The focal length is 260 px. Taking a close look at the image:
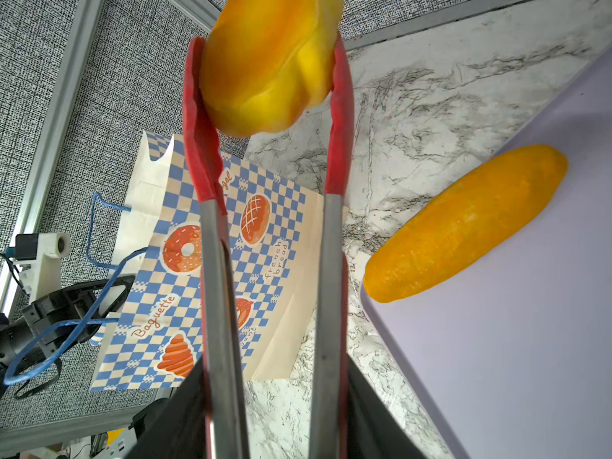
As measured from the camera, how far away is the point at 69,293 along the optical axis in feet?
0.96

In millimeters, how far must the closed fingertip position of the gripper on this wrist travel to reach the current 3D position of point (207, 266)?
46

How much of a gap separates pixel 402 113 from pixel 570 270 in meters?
0.25

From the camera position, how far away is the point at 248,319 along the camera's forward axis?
322mm

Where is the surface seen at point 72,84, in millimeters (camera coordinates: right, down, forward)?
(-454, -264, 439)

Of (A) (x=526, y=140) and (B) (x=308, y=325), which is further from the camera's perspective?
(B) (x=308, y=325)

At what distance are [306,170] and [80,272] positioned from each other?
57.6 cm

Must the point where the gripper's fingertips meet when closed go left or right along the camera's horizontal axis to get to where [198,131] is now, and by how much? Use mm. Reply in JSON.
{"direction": "left", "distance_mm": 27}

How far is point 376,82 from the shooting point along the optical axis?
43.1 centimetres

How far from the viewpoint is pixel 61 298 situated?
0.28m

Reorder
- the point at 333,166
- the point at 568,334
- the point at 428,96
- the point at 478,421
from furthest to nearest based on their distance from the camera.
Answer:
the point at 428,96, the point at 478,421, the point at 568,334, the point at 333,166

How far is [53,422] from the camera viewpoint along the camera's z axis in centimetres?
59.6

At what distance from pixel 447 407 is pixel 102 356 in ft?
1.14

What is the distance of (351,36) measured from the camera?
51.5 centimetres

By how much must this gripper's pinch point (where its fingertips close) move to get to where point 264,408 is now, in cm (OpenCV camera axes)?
(-6.2, 24.2, 35.2)

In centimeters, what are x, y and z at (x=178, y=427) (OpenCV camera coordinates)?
(-3.3, 4.7, 6.4)

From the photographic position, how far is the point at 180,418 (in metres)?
0.06

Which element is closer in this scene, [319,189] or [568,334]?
[568,334]

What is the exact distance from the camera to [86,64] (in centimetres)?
46.4

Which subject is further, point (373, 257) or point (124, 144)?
point (124, 144)

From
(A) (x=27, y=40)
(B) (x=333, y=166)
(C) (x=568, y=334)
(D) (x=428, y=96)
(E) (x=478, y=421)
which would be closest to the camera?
(B) (x=333, y=166)

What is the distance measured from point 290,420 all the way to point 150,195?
38.0 centimetres

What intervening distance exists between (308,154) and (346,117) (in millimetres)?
431

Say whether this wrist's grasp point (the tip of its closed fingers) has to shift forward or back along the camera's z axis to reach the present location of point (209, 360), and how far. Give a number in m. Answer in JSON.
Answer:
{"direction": "back", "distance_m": 0.025}

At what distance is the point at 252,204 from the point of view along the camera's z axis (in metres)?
0.28

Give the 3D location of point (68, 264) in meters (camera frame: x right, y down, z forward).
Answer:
(-0.551, 0.076, 0.535)

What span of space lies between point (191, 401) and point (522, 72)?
0.41 metres
